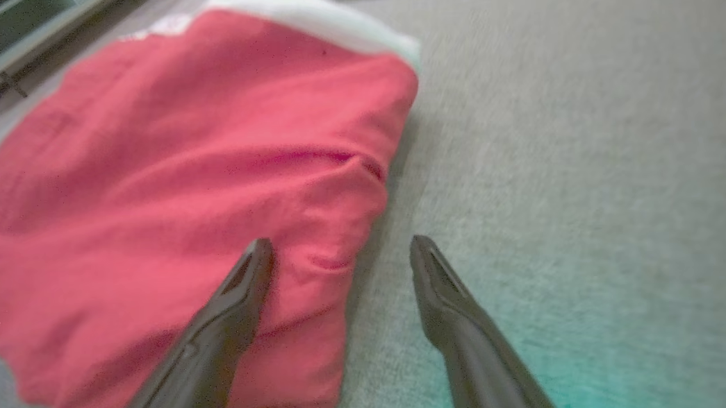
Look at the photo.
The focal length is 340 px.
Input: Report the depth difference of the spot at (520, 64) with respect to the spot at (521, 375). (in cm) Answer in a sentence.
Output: From the viewpoint, the spot at (520, 64) is farther than the spot at (521, 375) by approximately 11.0 centimetres.
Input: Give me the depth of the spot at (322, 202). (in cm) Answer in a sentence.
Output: The spot at (322, 202) has a depth from the camera of 10.4 centimetres.
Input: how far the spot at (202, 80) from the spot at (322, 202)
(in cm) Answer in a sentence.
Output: The distance from the spot at (202, 80) to the spot at (322, 202) is 7.4 centimetres.
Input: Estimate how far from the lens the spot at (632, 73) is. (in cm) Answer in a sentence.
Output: The spot at (632, 73) sits 15.2 centimetres from the camera.
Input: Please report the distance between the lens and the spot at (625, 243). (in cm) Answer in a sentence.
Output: Measured from the camera, the spot at (625, 243) is 10.5 centimetres away.
